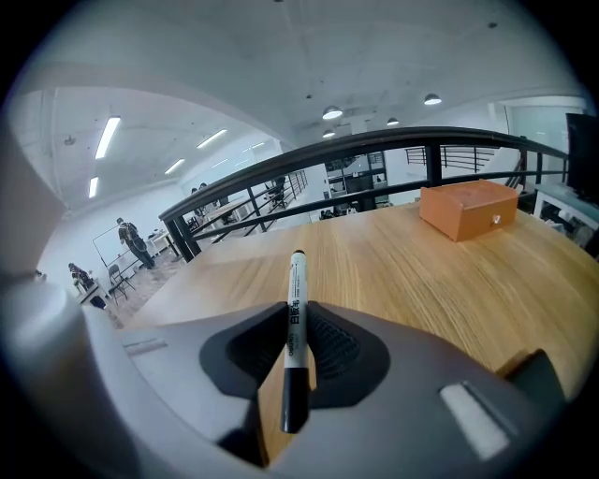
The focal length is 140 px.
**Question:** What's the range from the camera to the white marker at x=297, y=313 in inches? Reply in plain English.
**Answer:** Maybe 4.1 in.

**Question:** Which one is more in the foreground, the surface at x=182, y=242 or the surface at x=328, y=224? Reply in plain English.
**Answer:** The surface at x=328, y=224 is nearer.

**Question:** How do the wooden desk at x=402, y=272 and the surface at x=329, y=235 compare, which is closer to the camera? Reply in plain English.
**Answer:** The wooden desk at x=402, y=272 is in front.

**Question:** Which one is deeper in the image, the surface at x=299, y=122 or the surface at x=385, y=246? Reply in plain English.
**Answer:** The surface at x=299, y=122 is the more distant one.

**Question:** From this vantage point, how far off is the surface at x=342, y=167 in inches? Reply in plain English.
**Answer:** It's about 253.4 in away.

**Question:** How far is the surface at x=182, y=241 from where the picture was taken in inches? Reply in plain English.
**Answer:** Approximately 32.7 in.

